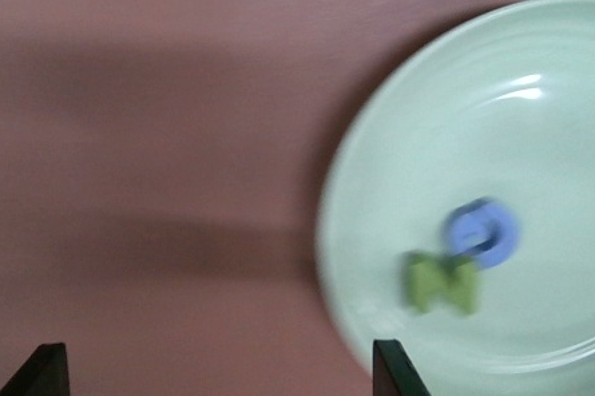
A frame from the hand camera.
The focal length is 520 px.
- distance camera to the green letter @ x=441, y=284 (cm): 23.7
- TCP lateral offset to the blue letter @ x=483, y=234 (cm; use signs: + is right): 11.6
- TCP correction for the mint green plate @ x=572, y=106 (cm; positive means right and up): [15.2, 7.6]
- end effector lateral offset to the green letter @ x=441, y=284 (cm; positive means right): 9.7
